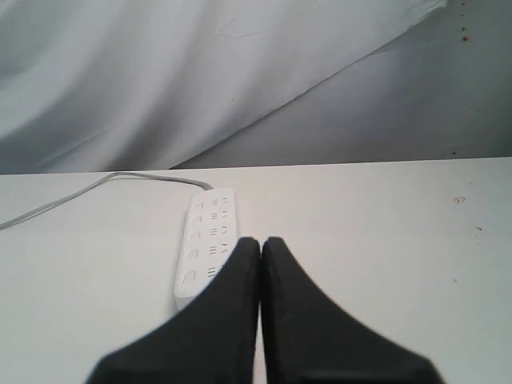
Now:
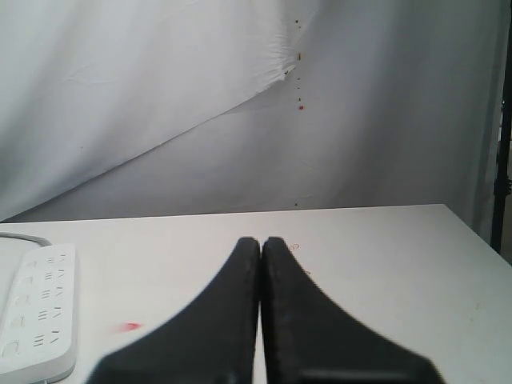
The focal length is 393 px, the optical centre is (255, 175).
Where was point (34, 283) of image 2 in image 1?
[203, 222]
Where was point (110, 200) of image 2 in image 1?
[257, 149]
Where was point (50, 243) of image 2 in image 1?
[211, 187]
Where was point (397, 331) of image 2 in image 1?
out of view
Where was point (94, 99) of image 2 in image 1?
[241, 52]
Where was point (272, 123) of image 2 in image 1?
[428, 60]
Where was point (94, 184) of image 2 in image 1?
[243, 134]
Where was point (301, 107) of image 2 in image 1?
[464, 38]
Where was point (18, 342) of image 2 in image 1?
[195, 271]
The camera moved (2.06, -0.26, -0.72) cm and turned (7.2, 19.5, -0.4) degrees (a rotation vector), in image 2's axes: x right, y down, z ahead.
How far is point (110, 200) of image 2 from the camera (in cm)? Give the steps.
In image 1: (257, 149)
Lens distortion: small
Corrected for the turn = (257, 149) rotated by (-7.2, -19.5, 0.4) degrees = (118, 198)
Shift in x = 118 - 110 = 8 px, too small to triangulate
Depth by eye: about 101.7 cm
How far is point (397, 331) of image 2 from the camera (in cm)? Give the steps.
In image 1: out of view, so can't triangulate
Depth by eye: about 42.8 cm
